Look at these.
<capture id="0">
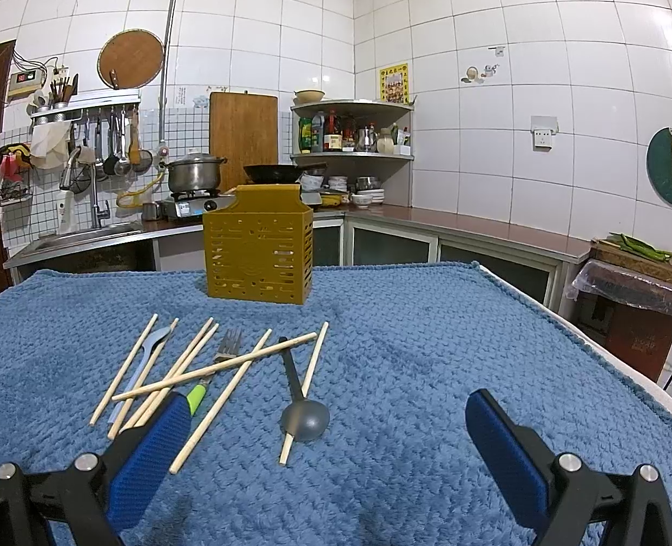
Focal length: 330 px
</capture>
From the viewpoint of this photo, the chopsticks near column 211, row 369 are 28.7 cm away.
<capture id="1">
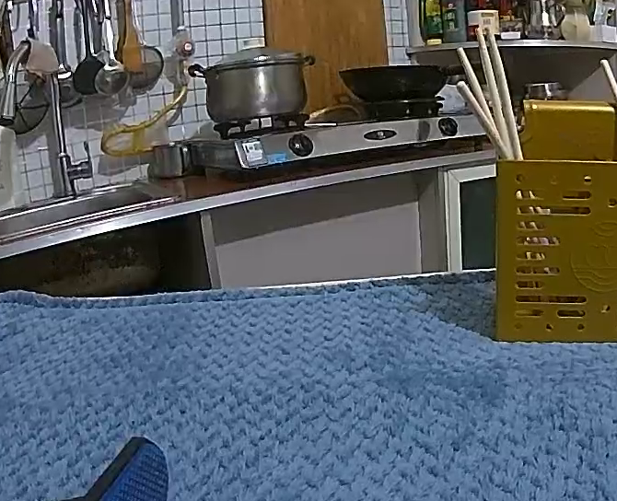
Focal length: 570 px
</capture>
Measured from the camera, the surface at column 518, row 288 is 37.4 cm away.
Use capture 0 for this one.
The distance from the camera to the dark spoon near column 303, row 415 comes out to 23.1 cm.
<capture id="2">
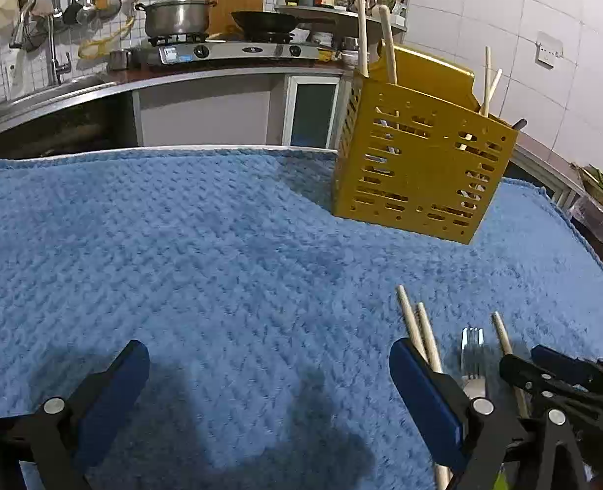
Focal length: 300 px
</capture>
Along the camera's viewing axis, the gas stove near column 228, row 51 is 90.3 cm out.
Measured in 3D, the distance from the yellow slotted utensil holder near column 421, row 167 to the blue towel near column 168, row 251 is 21.8 cm.
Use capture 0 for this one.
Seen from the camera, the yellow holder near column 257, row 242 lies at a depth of 45.8 cm.
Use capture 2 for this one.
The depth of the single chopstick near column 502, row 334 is 20.0 cm.
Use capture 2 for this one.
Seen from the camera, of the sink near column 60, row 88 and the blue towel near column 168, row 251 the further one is the sink.
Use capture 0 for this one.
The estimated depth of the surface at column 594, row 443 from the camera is 18.8 cm.
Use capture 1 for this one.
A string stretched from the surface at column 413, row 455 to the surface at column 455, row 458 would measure 2.2 cm.
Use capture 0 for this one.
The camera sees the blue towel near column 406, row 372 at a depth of 31.1 cm.
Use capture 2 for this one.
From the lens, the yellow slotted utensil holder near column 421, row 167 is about 24.5 cm away.
